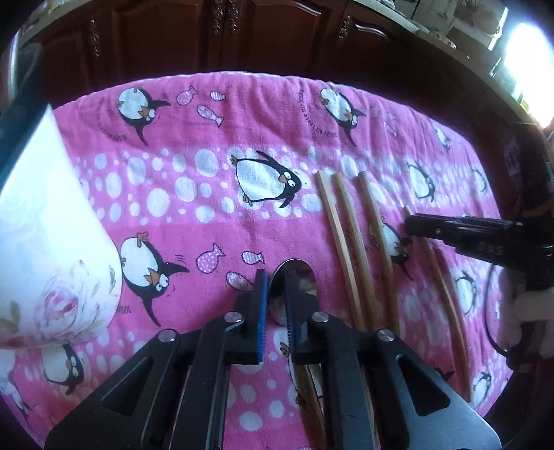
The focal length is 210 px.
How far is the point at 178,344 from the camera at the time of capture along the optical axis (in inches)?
2.52

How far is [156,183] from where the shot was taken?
0.481 ft

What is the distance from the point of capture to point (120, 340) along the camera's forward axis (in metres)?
0.093

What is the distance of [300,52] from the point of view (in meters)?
0.575

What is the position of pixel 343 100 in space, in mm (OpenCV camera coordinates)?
(70, -127, 180)

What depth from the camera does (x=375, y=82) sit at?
73.8 centimetres

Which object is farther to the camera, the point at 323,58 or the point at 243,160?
the point at 323,58

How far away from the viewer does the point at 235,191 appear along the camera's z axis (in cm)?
15.9

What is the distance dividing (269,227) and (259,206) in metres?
0.018

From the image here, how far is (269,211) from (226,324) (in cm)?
9.7

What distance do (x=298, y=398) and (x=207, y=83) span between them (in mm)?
246

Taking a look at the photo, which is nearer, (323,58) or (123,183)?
(123,183)

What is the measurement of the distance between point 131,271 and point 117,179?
0.262 ft

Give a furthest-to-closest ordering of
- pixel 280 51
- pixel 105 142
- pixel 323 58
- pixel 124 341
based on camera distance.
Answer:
pixel 323 58 → pixel 280 51 → pixel 105 142 → pixel 124 341

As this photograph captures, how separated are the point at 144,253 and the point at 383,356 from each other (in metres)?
0.142

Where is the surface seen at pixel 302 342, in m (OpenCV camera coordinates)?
(0.011, 0.042, 0.069)

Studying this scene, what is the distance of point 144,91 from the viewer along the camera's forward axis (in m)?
0.135

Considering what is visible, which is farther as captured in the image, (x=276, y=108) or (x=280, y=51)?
(x=280, y=51)

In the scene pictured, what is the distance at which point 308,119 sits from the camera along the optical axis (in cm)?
17.6

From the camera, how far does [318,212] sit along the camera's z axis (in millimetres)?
165

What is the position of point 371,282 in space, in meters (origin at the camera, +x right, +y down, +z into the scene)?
(0.071, 0.041, 0.140)

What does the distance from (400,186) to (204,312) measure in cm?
21.8

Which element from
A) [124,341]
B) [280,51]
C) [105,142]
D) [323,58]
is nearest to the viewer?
[124,341]
